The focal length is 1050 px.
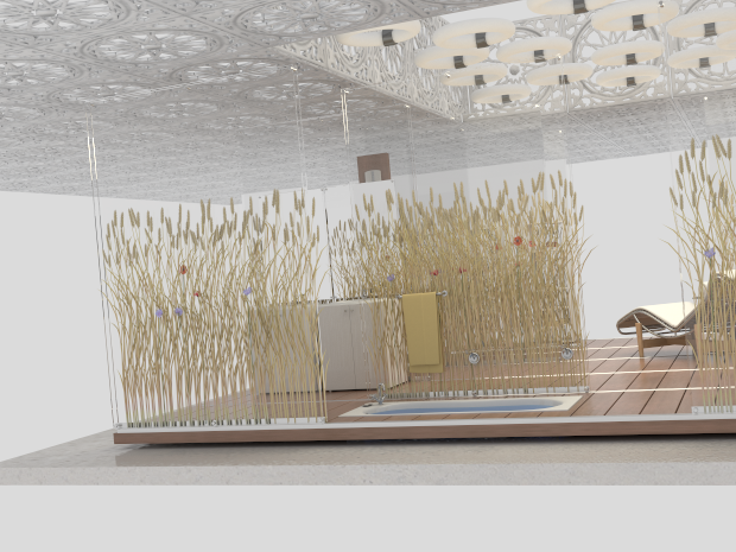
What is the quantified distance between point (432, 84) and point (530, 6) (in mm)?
950

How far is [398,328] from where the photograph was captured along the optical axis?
8.70m

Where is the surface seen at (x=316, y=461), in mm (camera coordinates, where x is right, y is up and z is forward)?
(-348, -1243, 7047)

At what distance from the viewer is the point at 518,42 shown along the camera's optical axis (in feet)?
32.8

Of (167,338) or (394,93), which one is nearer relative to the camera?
(167,338)

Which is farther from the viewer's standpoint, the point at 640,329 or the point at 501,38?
the point at 640,329

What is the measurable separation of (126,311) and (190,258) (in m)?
0.72

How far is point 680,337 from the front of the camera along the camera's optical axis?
10.7 meters

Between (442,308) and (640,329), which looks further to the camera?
(640,329)

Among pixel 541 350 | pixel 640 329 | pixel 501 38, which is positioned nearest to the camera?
pixel 541 350

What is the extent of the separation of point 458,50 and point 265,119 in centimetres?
284

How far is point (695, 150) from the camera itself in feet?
22.0

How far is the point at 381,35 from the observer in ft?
29.6

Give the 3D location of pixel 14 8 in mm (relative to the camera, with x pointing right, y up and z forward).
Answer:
(-2078, 1574, 6082)

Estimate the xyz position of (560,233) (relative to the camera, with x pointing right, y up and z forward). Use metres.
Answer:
(1.48, 0.33, 8.24)

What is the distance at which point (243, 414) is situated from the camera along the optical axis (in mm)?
7811

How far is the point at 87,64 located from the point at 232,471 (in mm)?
3201

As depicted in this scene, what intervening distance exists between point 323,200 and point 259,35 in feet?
9.88

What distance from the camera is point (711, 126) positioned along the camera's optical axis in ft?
21.9

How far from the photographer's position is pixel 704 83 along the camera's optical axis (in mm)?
6674

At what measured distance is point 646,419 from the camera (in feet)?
22.5

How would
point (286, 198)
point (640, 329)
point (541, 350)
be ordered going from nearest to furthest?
point (286, 198) → point (541, 350) → point (640, 329)

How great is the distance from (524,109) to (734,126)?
200 cm
